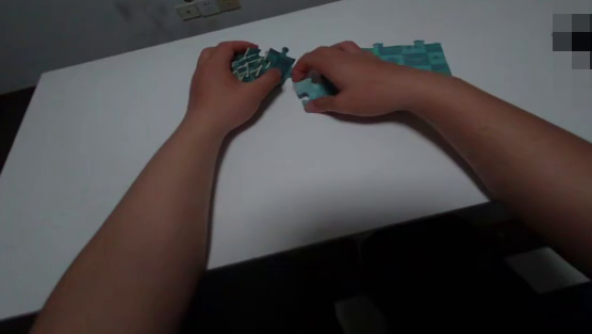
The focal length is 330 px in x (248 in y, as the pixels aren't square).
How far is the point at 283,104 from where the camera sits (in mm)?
391

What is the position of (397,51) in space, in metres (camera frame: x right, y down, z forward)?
(0.132, -0.195, 0.401)

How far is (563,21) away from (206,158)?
0.471 m

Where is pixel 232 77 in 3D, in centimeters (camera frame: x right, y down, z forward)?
(-7.0, -12.7, 34.1)

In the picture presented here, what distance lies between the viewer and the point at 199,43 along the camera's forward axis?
48.9 centimetres

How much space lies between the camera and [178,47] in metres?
0.498

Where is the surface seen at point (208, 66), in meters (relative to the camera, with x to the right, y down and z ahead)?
(-0.095, -0.142, 0.334)

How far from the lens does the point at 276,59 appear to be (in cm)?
36.7

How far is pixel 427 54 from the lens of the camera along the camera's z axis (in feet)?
1.277

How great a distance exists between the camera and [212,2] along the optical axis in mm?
1115

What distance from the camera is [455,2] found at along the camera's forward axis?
413 millimetres

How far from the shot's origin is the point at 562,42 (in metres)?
0.376

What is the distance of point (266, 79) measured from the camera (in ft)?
1.188
